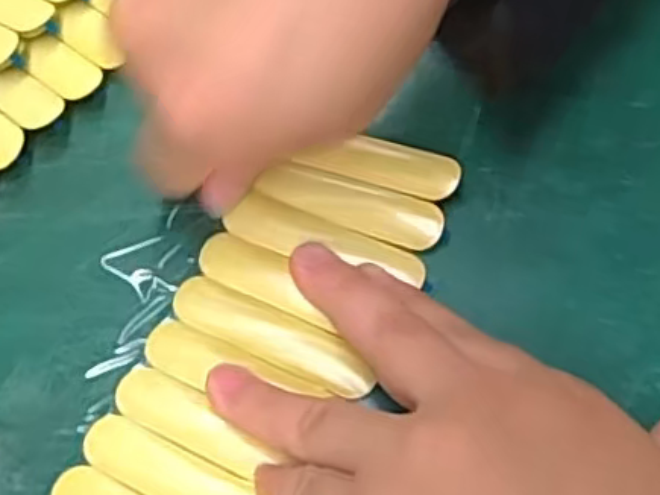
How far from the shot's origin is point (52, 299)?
256mm

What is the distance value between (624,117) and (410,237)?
0.08 meters

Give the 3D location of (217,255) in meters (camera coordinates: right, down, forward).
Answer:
(-0.032, 0.003, 0.258)

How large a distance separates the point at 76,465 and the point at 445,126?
0.472 ft

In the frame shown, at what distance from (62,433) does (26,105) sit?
0.10m

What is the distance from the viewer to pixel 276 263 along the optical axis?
0.26 metres

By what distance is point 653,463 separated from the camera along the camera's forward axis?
0.564ft

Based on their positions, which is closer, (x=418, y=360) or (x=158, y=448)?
(x=418, y=360)

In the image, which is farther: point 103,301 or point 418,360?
point 103,301

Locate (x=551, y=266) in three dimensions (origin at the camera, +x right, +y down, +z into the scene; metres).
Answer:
(0.066, 0.006, 0.254)

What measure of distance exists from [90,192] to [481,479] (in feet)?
0.52

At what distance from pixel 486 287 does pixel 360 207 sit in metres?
0.04

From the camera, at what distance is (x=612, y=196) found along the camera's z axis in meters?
0.26

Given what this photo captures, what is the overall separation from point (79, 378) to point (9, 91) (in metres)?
0.09

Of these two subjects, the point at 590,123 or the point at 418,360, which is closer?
the point at 418,360

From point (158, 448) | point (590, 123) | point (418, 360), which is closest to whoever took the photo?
point (418, 360)

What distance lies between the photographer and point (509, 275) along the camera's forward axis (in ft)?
0.83

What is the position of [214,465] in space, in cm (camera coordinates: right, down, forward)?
(-3.0, 5.8, 23.3)

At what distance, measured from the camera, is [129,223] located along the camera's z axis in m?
0.26

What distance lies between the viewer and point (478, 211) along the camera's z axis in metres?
0.26

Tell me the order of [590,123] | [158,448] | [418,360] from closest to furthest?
[418,360]
[158,448]
[590,123]

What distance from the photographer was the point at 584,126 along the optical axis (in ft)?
0.89

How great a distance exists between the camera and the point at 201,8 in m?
0.19
